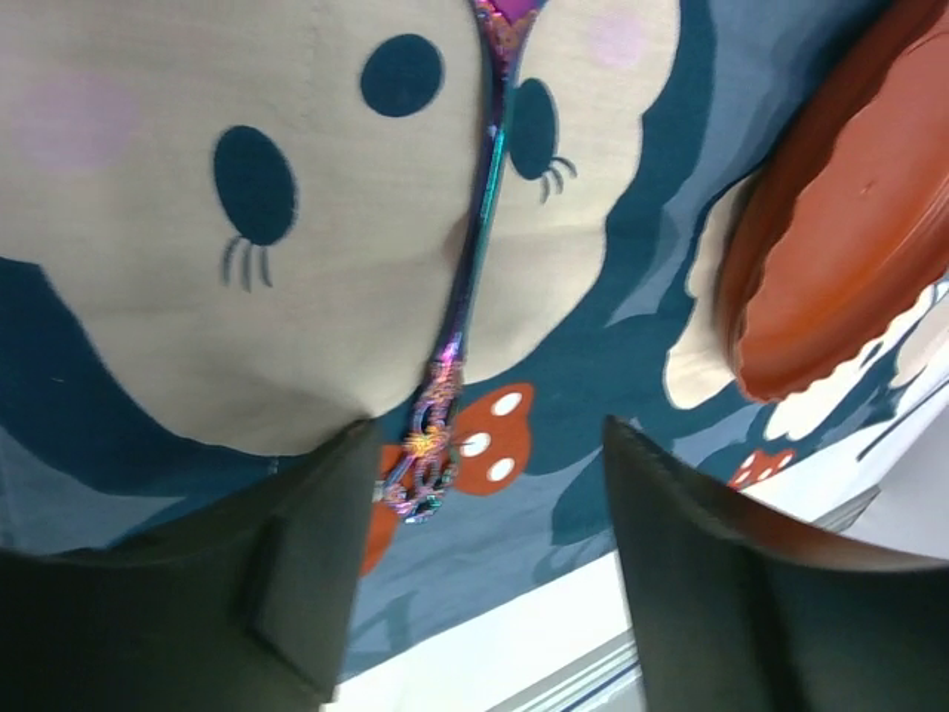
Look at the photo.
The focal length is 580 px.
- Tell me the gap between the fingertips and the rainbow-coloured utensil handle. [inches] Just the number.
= 1.3
